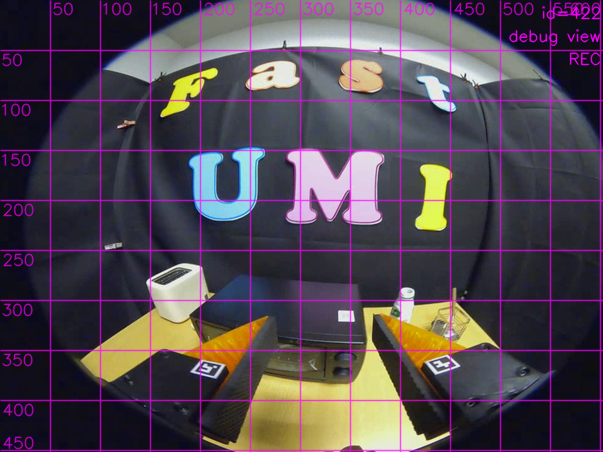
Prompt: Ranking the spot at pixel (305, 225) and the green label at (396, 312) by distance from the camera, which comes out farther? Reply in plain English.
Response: From the camera's viewpoint, the farther of the spot at pixel (305, 225) and the green label at (396, 312) is the spot at pixel (305, 225).

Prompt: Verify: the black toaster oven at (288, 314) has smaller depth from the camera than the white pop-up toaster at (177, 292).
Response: yep

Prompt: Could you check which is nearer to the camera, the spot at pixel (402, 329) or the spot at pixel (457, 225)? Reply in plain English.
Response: Looking at the spot at pixel (402, 329) and the spot at pixel (457, 225), what sits nearer the lens is the spot at pixel (402, 329).

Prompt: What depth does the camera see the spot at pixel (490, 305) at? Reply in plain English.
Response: Measured from the camera, the spot at pixel (490, 305) is 61.4 centimetres away.

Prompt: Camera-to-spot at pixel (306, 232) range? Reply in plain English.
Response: The spot at pixel (306, 232) appears at a camera distance of 81.1 centimetres.

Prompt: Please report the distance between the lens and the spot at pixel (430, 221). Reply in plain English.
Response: The depth of the spot at pixel (430, 221) is 77.4 centimetres.

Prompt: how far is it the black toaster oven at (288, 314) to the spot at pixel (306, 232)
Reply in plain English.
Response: Straight-line distance, the black toaster oven at (288, 314) to the spot at pixel (306, 232): 48.7 centimetres.

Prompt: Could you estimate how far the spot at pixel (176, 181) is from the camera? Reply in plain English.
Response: The distance from the camera to the spot at pixel (176, 181) is 82.3 centimetres.

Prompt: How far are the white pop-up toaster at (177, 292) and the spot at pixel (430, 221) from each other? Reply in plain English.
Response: The estimated distance from the spot at pixel (430, 221) to the white pop-up toaster at (177, 292) is 101.6 centimetres.

